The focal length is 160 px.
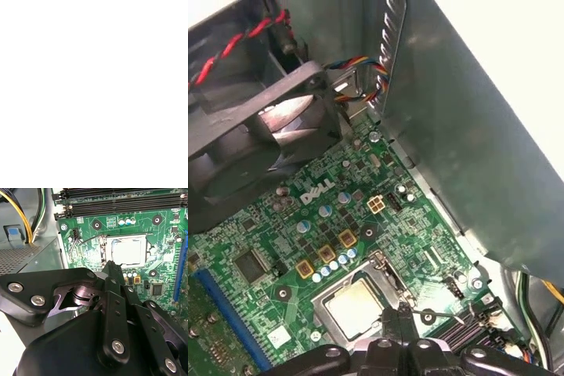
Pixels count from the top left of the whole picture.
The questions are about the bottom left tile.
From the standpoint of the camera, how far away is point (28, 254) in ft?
0.555

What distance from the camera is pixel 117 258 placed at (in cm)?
21.3

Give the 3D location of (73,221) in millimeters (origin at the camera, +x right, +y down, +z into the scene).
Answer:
(-26, -78, 199)

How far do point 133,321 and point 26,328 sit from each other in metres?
0.060

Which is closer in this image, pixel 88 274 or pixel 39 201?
pixel 88 274

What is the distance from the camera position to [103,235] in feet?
0.662

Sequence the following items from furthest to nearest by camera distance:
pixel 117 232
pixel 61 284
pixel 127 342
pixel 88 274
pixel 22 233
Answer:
pixel 22 233, pixel 117 232, pixel 88 274, pixel 61 284, pixel 127 342

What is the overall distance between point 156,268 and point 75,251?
0.120 meters

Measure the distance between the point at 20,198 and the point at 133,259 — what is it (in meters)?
0.168

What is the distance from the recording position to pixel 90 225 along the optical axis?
0.655 feet

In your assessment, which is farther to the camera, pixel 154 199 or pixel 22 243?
pixel 22 243

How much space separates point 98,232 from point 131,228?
0.043 m

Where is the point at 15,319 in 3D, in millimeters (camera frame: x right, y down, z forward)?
(-36, 17, 71)

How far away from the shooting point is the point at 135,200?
175mm

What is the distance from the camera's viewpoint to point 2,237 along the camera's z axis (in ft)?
0.757

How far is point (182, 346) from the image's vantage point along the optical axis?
9.0 cm

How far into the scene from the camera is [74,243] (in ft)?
0.698
